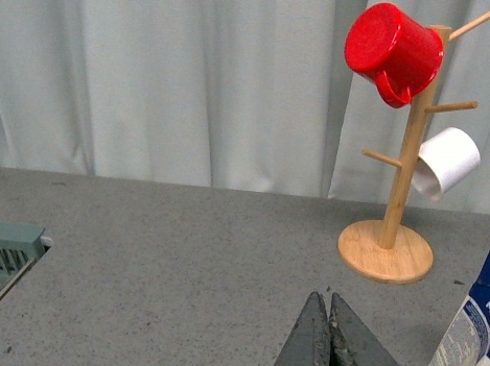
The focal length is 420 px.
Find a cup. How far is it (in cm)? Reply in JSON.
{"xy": [396, 52], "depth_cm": 36.9}
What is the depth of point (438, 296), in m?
0.52
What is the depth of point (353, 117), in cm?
60.0
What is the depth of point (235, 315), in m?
0.47
